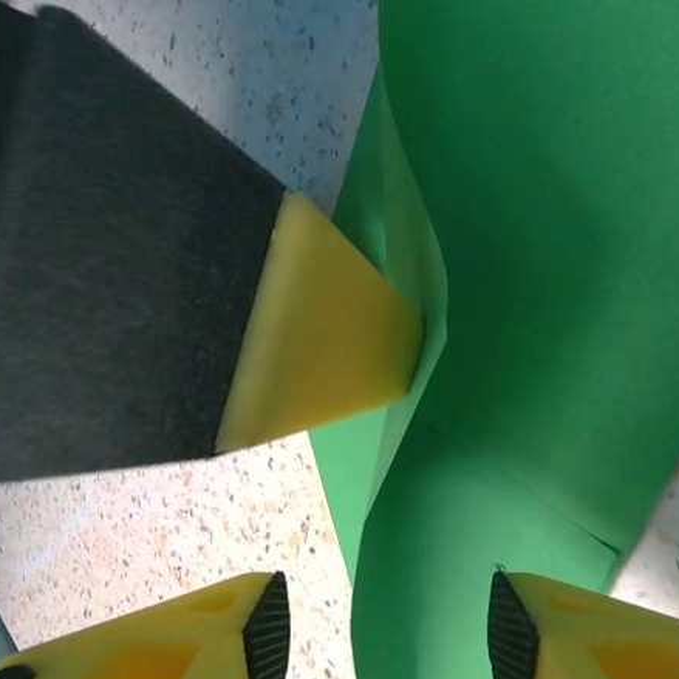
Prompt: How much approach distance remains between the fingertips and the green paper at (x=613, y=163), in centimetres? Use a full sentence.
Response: The forward distance from the fingertips along the approach axis to the green paper at (x=613, y=163) is 4.6 cm.

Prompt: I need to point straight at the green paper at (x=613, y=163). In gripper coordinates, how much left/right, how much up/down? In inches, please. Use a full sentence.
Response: To line the gripper up with the green paper at (x=613, y=163) in its own frame, it should move 1.6 in right and 2.3 in up.

